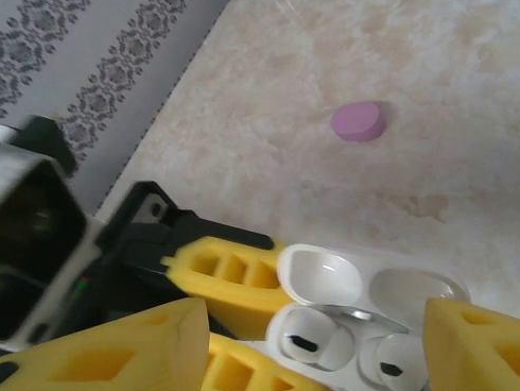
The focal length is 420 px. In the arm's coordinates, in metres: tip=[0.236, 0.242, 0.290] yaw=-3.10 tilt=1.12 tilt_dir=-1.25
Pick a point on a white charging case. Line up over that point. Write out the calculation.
White charging case: at (380, 284)
Where the gripper would land: (376, 343)
Error right in the picture ≈ 0.005 m
Error up in the picture ≈ 0.015 m
Picture right, in the arm's axes = (cos(yaw), sin(yaw)) = (cos(-3.10), sin(-3.10)) = (-0.999, -0.042)
Picture up, in the arm's axes = (-sin(yaw), cos(yaw)) = (0.042, -0.999)
Move = error right × picture right + error up × picture up = 0.005 × (-0.999, -0.042) + 0.015 × (0.042, -0.999) = (-0.004, -0.015) m
Target = tip + move = (0.236, 0.242) + (-0.004, -0.015) = (0.232, 0.227) m
Length of the move = √((-0.004)² + (-0.015)²) = 0.016 m
Lined up already (within 0.02 m)? 0.016 < 0.02, so yes
